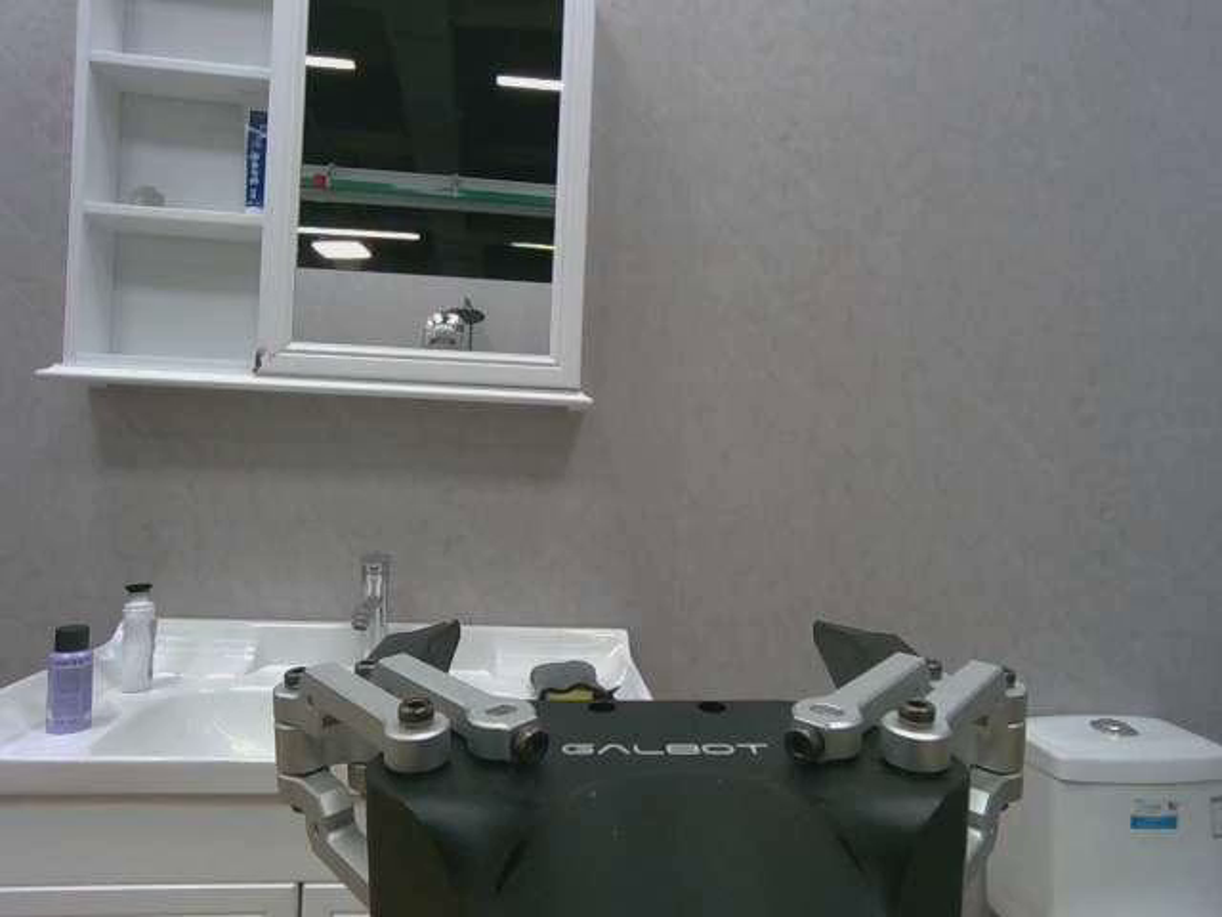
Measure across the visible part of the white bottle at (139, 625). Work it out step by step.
True span ~ 15.0 cm
Edge pixels: (135, 693), (142, 584)
Span in pixels = sqrt((142 - 135)**2 + (693 - 584)**2) = 109 px
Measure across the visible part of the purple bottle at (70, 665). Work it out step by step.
True span ~ 12.6 cm
Edge pixels: (67, 733), (72, 626)
Span in pixels = sqrt((72 - 67)**2 + (733 - 626)**2) = 107 px
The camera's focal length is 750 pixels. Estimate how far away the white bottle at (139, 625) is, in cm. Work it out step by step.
Depth = focal length * true span / span in pixels = 750 * 15.0 / 109 = 103.2 cm
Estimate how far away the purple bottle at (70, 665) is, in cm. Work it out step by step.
Depth = focal length * true span / span in pixels = 750 * 12.6 / 107 = 88.3 cm
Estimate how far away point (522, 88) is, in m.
1.155
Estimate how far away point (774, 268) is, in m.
1.303
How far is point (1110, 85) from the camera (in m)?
1.373
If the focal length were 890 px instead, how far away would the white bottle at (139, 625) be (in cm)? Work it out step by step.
Depth = focal length * true span / span in pixels = 890 * 15.0 / 109 = 122.5 cm
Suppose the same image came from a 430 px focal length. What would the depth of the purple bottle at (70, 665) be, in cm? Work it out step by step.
Depth = focal length * true span / span in pixels = 430 * 12.6 / 107 = 50.6 cm
